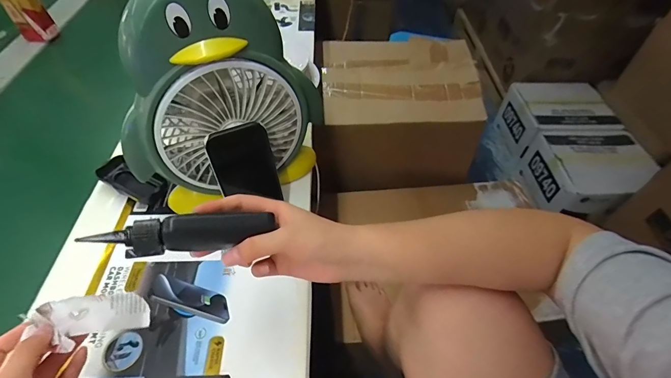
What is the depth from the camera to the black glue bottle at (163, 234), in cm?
28.0
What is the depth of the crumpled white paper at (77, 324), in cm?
32.1
